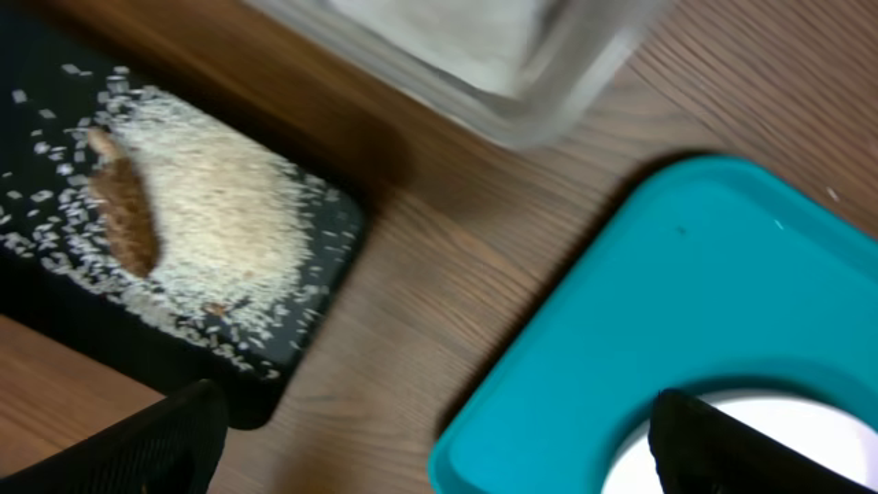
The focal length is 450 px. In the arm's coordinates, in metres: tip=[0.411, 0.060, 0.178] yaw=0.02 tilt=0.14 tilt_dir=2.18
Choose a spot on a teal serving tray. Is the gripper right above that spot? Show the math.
Teal serving tray: pixel (715, 299)
Going straight down, the gripper lands at: (463, 203)
Offset right in the picture ≈ 0.155 m
Offset up in the picture ≈ -0.055 m
Picture right, in the arm's axes = (cos(yaw), sin(yaw)) = (cos(0.02), sin(0.02)) = (1.000, 0.020)
Picture up, in the arm's axes = (-sin(yaw), cos(yaw)) = (-0.020, 1.000)
Move = offset right × picture right + offset up × picture up = 0.155 × (1.000, 0.020) + (-0.055) × (-0.020, 1.000) = (0.156, -0.052) m
New position = tip + move = (0.411, 0.060) + (0.156, -0.052) = (0.567, 0.008) m
Length of the move = √(0.156² + (-0.052)²) = 0.164 m
Lined up (within 0.02 m)? 0.164 ≥ 0.02, so no
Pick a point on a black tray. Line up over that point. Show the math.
Black tray: pixel (77, 317)
Going straight down, the gripper lands at: (463, 203)
Offset right in the picture ≈ -0.263 m
Offset up in the picture ≈ -0.084 m
Picture right, in the arm's axes = (cos(yaw), sin(yaw)) = (cos(0.02), sin(0.02)) = (1.000, 0.020)
Picture up, in the arm's axes = (-sin(yaw), cos(yaw)) = (-0.020, 1.000)
Move = offset right × picture right + offset up × picture up = -0.263 × (1.000, 0.020) + (-0.084) × (-0.020, 1.000) = (-0.261, -0.089) m
New position = tip + move = (0.411, 0.060) + (-0.261, -0.089) = (0.150, -0.029) m
Length of the move = √((-0.261)² + (-0.089)²) = 0.276 m
Lined up before the move (within 0.02 m)? 0.276 ≥ 0.02, so no
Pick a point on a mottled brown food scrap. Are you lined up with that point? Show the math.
Mottled brown food scrap: pixel (117, 191)
Going straight down, the gripper lands at: (463, 203)
Offset right in the picture ≈ -0.200 m
Offset up in the picture ≈ 0.008 m
Picture right, in the arm's axes = (cos(yaw), sin(yaw)) = (cos(0.02), sin(0.02)) = (1.000, 0.020)
Picture up, in the arm's axes = (-sin(yaw), cos(yaw)) = (-0.020, 1.000)
Move = offset right × picture right + offset up × picture up = -0.200 × (1.000, 0.020) + 0.008 × (-0.020, 1.000) = (-0.200, 0.004) m
New position = tip + move = (0.411, 0.060) + (-0.200, 0.004) = (0.211, 0.064) m
Length of the move = √((-0.200)² + 0.004²) = 0.200 m
Lined up (within 0.02 m)? 0.200 ≥ 0.02, so no
